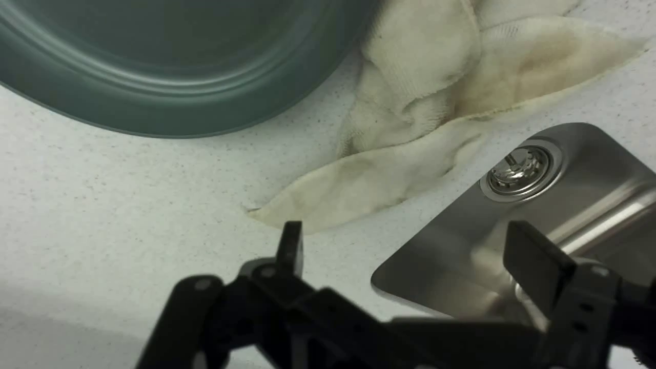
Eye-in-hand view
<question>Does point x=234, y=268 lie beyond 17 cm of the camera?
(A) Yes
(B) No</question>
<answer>(A) Yes</answer>
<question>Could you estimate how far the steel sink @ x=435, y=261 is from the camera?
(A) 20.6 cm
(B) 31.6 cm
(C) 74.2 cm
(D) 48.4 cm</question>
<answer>(D) 48.4 cm</answer>
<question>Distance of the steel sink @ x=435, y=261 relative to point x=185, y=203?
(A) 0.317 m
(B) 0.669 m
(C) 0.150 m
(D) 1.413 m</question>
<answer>(A) 0.317 m</answer>
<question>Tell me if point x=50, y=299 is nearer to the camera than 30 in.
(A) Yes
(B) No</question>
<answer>(A) Yes</answer>
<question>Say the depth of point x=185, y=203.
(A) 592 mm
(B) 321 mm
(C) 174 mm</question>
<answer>(B) 321 mm</answer>
